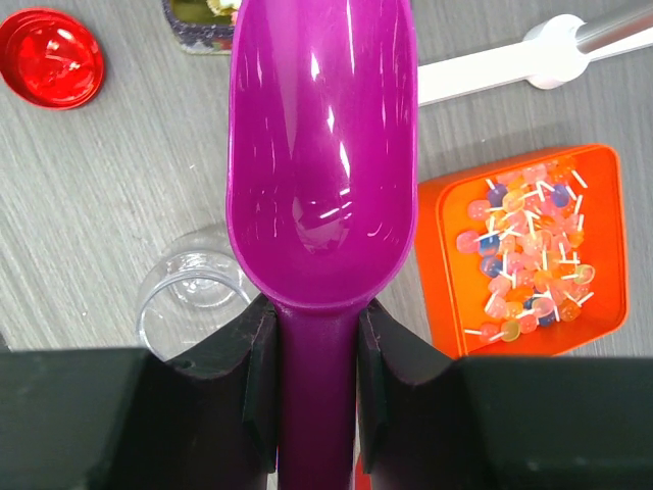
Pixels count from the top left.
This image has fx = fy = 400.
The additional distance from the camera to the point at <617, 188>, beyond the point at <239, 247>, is ten inches.
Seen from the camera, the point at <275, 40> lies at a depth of five inches.
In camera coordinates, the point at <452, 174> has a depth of fourteen inches.
